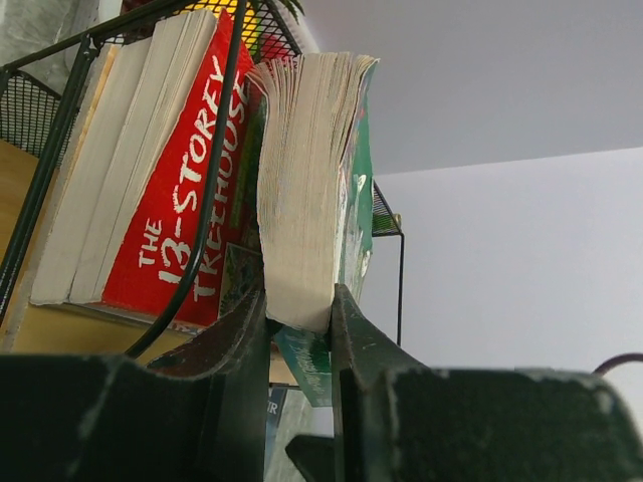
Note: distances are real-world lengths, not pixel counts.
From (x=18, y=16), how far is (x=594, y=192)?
0.85m

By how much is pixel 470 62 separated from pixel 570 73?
0.14 m

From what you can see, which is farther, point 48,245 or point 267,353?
point 48,245

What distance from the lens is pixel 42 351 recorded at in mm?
157

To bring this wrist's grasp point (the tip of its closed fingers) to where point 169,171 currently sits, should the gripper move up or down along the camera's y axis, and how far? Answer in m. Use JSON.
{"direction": "up", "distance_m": 0.046}

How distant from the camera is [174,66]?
164mm

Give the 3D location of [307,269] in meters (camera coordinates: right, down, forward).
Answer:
(-0.004, 0.009, 0.132)

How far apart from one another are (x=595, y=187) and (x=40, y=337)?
2.788 feet

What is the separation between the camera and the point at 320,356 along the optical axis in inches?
6.11

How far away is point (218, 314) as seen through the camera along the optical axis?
0.621 feet

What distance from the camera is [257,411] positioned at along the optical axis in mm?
104

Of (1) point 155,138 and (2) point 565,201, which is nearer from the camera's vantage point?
(1) point 155,138

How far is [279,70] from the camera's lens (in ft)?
0.52

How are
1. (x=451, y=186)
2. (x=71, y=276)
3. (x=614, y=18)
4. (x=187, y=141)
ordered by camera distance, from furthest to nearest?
(x=451, y=186), (x=614, y=18), (x=187, y=141), (x=71, y=276)

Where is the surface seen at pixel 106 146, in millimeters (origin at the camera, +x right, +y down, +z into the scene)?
(-90, -41, 164)

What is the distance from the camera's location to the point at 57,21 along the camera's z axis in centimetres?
33.2

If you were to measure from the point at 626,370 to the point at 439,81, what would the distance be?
553 mm

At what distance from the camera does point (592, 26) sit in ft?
1.59

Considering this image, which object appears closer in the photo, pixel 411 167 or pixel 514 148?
pixel 514 148

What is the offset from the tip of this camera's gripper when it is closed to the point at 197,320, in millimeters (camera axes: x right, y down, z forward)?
(-49, 17, 27)

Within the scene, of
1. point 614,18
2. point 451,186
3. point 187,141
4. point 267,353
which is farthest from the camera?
point 451,186

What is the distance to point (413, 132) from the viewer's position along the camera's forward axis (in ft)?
2.42

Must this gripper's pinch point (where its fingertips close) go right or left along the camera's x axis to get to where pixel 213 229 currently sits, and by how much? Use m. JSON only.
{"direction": "left", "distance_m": 0.044}

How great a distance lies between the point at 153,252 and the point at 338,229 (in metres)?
0.07

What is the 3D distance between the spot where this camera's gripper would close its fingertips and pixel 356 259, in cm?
7.1

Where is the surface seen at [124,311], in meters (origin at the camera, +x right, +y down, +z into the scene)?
(-0.075, 0.026, 0.150)

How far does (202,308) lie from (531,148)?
75.5 cm
